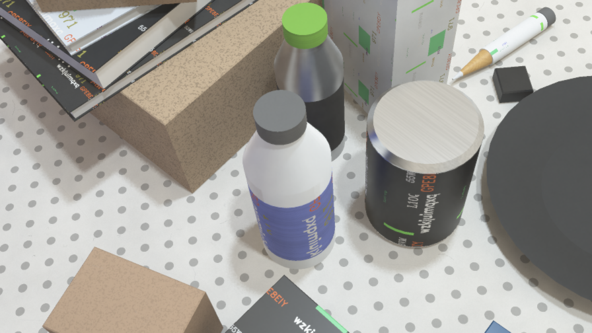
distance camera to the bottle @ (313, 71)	44.4cm
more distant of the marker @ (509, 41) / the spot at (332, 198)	the marker @ (509, 41)
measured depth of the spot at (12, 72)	61.6cm
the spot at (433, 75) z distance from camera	51.4cm
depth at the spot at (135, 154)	55.2cm
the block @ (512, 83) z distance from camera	54.5cm
